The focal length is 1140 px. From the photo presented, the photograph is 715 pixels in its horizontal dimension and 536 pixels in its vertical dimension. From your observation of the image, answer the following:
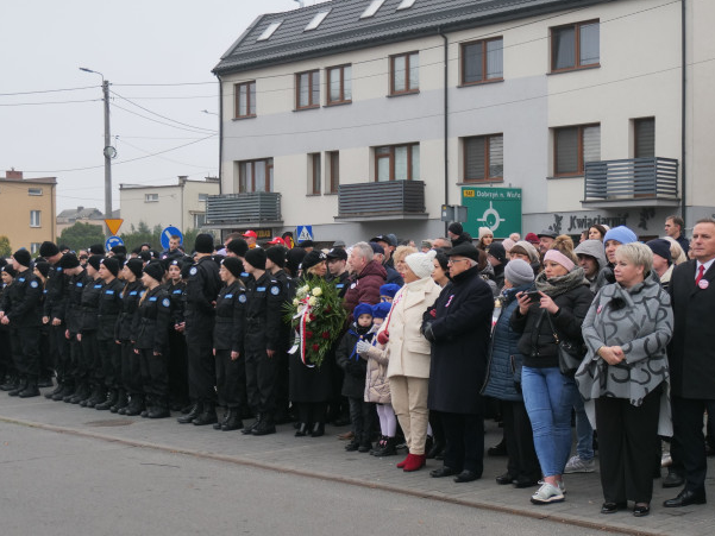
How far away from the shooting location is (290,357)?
1246 centimetres

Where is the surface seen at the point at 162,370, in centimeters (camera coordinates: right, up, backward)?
(-244, -128, -1426)

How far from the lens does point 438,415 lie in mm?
11111

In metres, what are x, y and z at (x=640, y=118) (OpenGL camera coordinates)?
(7.72, 4.08, -30.86)

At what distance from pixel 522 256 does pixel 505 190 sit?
78.3ft

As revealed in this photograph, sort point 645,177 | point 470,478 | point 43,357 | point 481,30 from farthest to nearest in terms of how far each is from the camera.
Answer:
1. point 481,30
2. point 645,177
3. point 43,357
4. point 470,478

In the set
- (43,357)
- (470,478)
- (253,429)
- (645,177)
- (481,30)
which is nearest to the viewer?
(470,478)

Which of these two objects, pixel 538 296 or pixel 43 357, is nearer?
pixel 538 296

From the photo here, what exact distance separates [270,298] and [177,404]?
3294 millimetres

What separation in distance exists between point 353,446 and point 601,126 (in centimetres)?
2205

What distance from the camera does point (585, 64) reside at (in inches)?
1265

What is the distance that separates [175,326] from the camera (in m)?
14.2

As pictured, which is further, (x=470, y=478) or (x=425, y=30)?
(x=425, y=30)

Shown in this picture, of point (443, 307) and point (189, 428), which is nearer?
point (443, 307)

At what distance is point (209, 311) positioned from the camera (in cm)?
1370

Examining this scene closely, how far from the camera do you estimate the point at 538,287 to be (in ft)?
30.0

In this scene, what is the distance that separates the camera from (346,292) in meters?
11.9

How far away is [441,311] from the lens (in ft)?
32.7

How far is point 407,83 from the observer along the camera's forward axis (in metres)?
37.8

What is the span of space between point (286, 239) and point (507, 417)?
926 cm

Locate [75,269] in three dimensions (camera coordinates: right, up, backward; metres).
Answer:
(-4.06, -0.02, -16.48)

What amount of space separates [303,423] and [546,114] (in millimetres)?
22452

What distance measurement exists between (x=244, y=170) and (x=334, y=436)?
1295 inches
